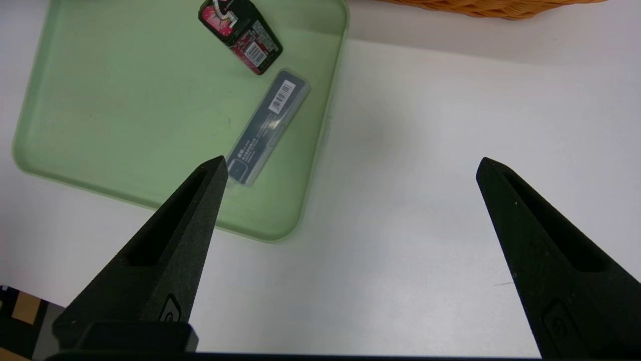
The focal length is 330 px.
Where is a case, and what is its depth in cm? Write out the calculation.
Pixel: (268, 128)
Edges: (234, 180), (297, 76)
Span in pixels = √((297 − 234)² + (180 − 76)²) = 122 px
Physical span ≈ 12.3 cm
Depth = focal length × physical span / span in pixels = 330 × 12.3 / 122 = 33.3 cm
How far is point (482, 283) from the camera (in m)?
0.298
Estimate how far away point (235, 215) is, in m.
0.346
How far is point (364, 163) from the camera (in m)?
0.328
